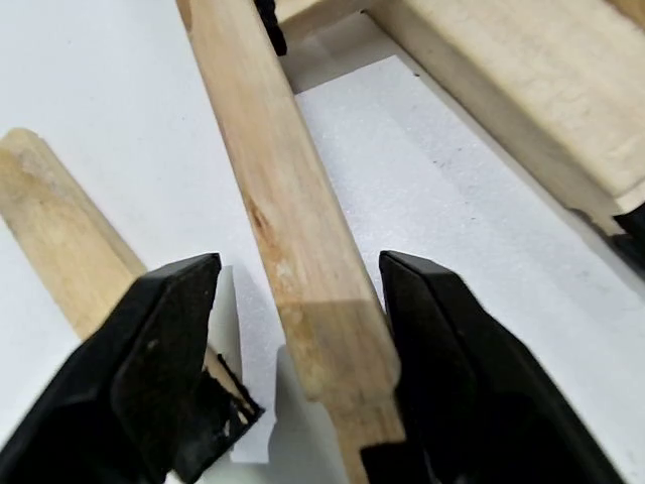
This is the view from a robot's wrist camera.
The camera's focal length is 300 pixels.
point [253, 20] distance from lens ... 9.9 cm
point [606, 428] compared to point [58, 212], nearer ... Point [606, 428]
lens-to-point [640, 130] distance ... 7.6 cm
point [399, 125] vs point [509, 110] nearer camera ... Point [509, 110]
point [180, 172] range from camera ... 12.4 cm
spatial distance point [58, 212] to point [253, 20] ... 9.7 cm
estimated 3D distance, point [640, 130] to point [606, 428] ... 7.9 cm
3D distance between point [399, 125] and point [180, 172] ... 8.8 cm
